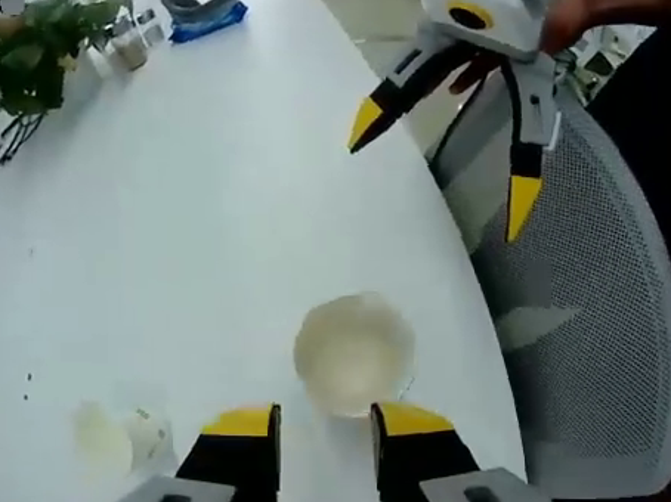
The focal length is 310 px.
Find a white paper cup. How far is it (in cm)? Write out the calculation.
Pixel: (355, 340)
Opposite edges: (302, 379), (410, 327)
Apparent size = √((410 - 302)² + (379 - 327)²) = 120 px
Actual size ≈ 7.2 cm
Depth = focal length · actual size / apparent size = 310 · 7.2 / 120 = 18.6 cm
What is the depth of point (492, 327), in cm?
28.5
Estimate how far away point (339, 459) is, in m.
0.24
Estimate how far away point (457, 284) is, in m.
0.30
